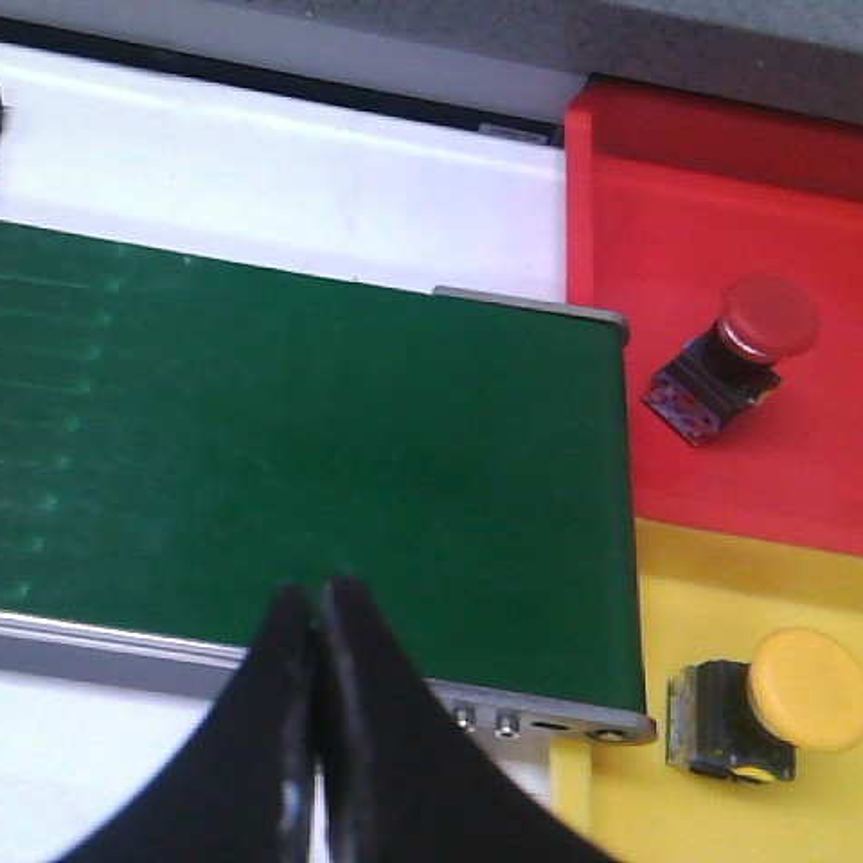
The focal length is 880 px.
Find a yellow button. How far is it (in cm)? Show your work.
Location: (797, 693)
Endpoints: (811, 630), (811, 750)
Span in pixels = 750 − 630 = 120 px
True span ≈ 3.7 cm
Distance = focal length × true span ÷ span in pixels = 880 × 3.7 ÷ 120 = 27.1 cm
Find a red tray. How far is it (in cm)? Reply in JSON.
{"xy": [806, 198], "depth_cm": 49.3}
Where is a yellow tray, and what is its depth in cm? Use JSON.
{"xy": [824, 594], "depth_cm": 36.5}
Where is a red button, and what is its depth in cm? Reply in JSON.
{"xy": [752, 333], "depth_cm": 34.6}
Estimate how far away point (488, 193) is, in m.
0.473
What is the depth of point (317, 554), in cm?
28.8
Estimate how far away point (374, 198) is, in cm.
46.2
